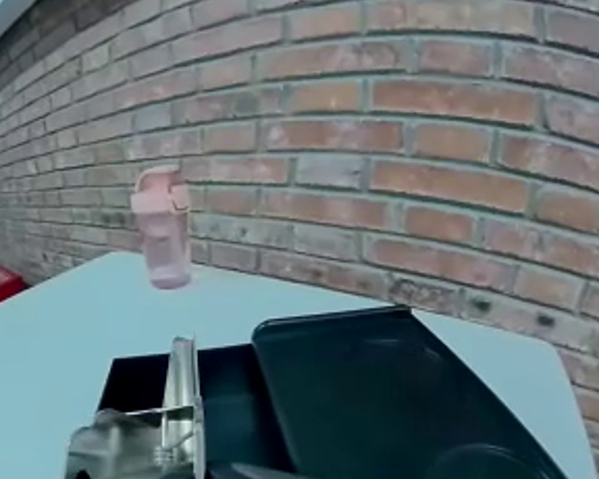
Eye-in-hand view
How far is the spot at pixel 206,288 located from the spot at pixel 350,380? [mm] Roughly is fine. Digits only. 350
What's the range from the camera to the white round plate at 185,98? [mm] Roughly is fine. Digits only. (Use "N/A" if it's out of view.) N/A
If I drew a straight line from the spot at pixel 61,42 to the spot at pixel 115,128, how long would it be? [mm] Roughly is fine. Digits only. 347
Where in the image can you see a black container? (Use "N/A" if it's out of view.) 427,398
